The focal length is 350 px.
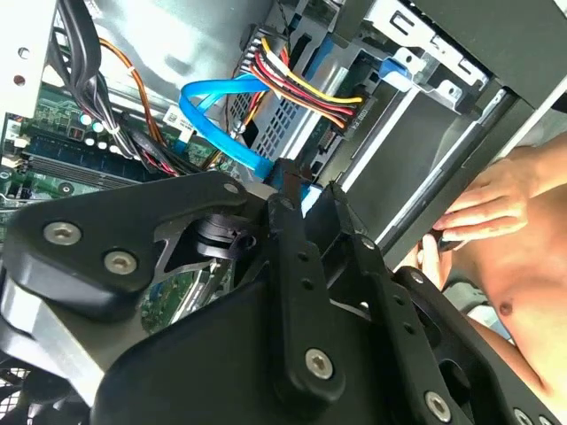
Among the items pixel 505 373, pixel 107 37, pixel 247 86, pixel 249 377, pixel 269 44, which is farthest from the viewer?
pixel 107 37

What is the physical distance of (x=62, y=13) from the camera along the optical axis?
139 millimetres

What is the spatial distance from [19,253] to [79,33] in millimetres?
123

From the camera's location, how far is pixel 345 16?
0.134m

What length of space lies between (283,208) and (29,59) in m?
0.101

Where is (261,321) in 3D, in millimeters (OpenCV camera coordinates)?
(-4, 24, 74)

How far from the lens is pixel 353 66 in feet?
0.579

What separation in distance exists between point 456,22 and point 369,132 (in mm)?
64

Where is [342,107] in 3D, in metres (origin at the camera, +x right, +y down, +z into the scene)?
(0.030, -0.051, 0.172)

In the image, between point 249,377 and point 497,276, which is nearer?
point 249,377

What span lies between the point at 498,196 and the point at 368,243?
0.397m

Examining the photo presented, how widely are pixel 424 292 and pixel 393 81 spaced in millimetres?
104

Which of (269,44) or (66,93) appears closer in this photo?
(269,44)

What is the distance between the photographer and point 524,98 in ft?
0.598

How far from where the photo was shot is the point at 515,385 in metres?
0.085

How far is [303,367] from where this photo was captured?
60mm

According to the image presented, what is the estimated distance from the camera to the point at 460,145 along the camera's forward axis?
19.8 centimetres

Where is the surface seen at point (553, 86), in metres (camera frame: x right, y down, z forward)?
(0.143, -0.066, 0.183)

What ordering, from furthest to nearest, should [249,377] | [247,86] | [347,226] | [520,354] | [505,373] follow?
[520,354]
[247,86]
[347,226]
[505,373]
[249,377]

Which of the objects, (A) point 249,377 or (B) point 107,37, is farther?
(B) point 107,37

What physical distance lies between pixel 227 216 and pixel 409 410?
2.73 inches

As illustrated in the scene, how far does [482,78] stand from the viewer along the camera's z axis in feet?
0.568

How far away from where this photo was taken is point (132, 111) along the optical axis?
28.6cm
